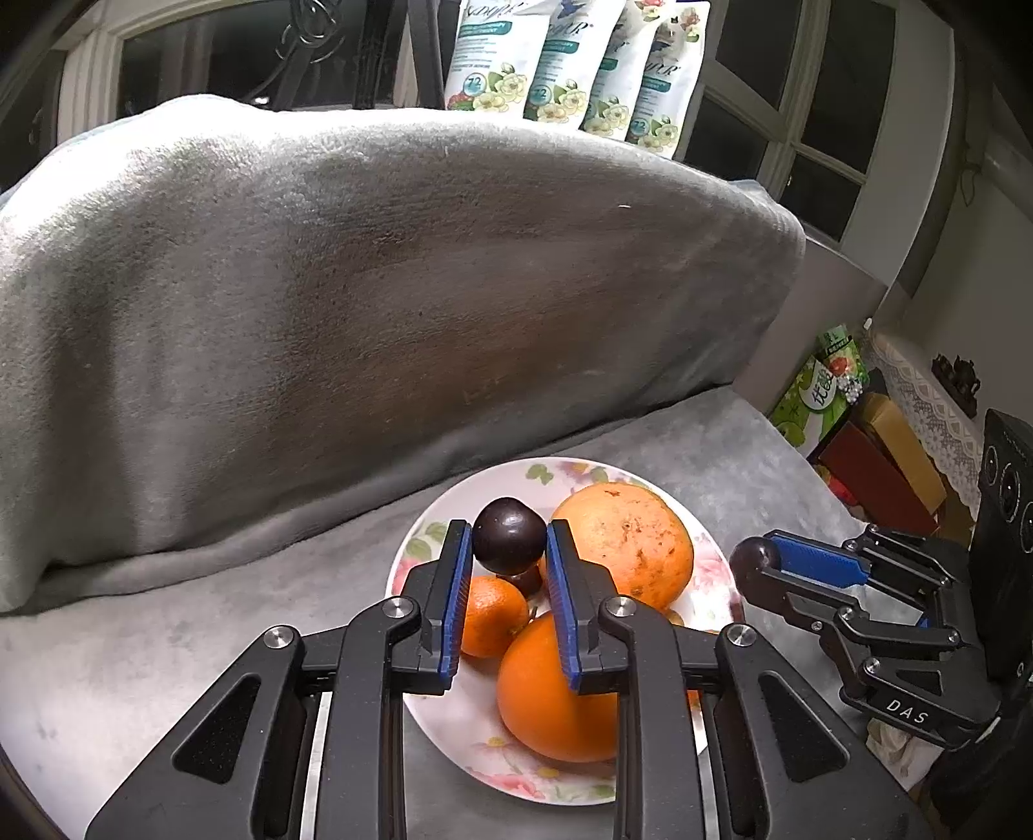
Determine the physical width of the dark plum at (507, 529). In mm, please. About 23 millimeters.
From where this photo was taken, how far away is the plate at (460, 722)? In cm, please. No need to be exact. That's 13 centimeters.
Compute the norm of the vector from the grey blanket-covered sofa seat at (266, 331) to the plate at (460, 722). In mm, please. Best guess: 161 millimeters.
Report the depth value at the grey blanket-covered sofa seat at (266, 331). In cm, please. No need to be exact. Estimated at 11 centimeters.
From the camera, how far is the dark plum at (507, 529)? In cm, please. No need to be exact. Estimated at 12 centimeters.
